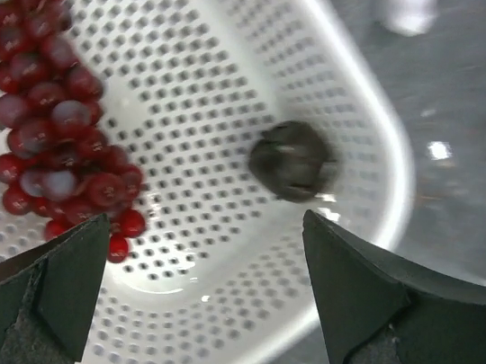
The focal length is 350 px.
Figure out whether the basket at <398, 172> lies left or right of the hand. That's right.
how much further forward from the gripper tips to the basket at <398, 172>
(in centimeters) 5.1 centimeters from the fingertips.
